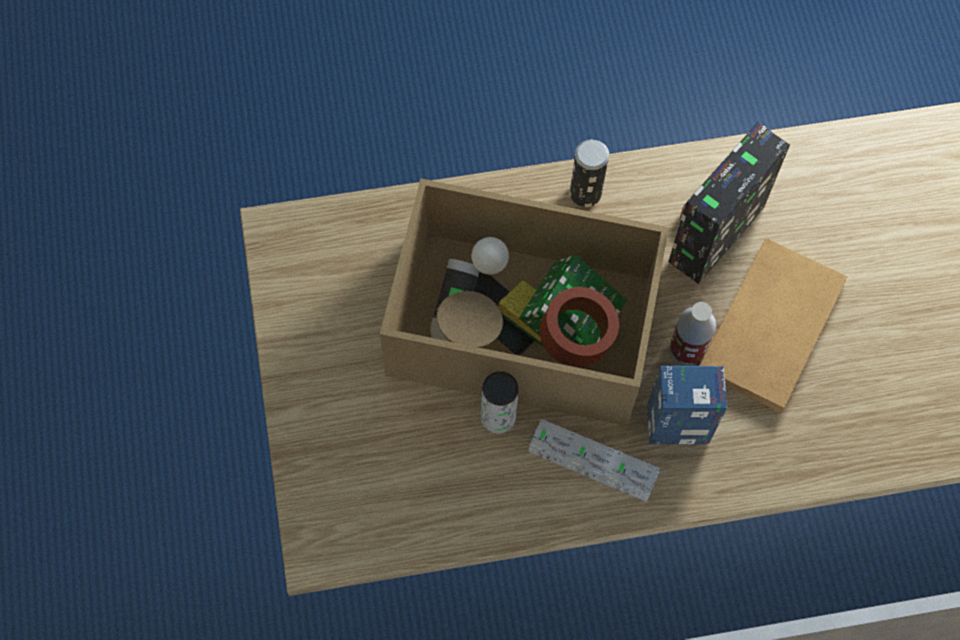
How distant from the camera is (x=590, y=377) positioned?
6.834 ft

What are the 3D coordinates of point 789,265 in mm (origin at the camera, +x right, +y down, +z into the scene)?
(491, -86, 2318)

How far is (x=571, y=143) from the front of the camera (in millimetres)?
3281

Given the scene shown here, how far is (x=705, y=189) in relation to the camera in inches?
85.01

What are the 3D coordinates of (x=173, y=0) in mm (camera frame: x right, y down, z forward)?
(-717, -748, 3418)

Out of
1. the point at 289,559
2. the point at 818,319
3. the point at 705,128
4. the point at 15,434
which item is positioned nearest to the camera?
the point at 289,559

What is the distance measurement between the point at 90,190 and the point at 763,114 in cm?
151.6

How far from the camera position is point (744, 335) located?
2.270 m

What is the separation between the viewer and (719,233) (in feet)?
7.150

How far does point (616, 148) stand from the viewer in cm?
327.8

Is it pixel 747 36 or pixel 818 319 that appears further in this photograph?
pixel 747 36

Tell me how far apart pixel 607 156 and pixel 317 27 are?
1.336 meters

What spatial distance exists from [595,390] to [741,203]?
0.355 m

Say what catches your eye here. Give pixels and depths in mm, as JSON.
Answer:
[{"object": "ball", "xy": [490, 255], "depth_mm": 2204}, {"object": "can", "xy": [589, 173], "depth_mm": 2271}]

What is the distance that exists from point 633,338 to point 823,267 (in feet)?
1.070

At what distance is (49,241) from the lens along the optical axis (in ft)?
10.398

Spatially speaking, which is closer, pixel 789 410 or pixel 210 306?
pixel 789 410

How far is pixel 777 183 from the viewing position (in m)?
2.401
